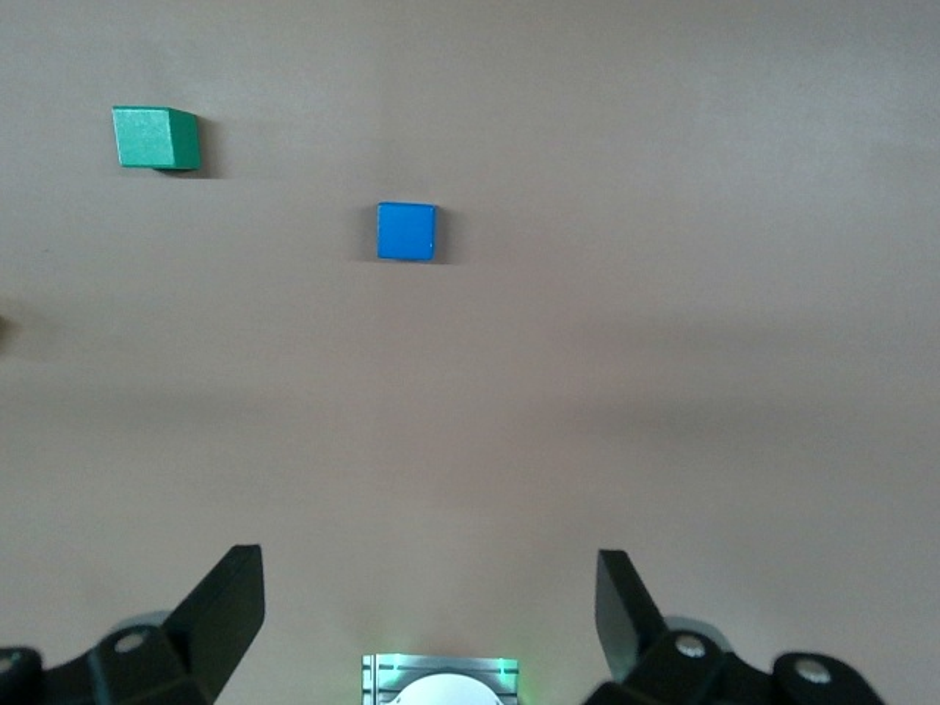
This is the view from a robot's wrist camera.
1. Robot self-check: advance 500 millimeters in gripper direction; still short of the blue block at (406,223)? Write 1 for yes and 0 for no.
0
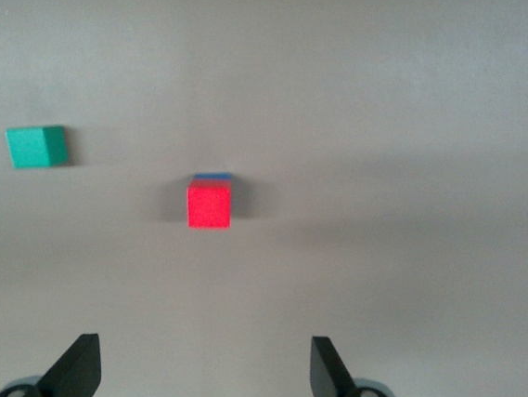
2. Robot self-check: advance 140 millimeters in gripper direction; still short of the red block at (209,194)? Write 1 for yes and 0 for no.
1
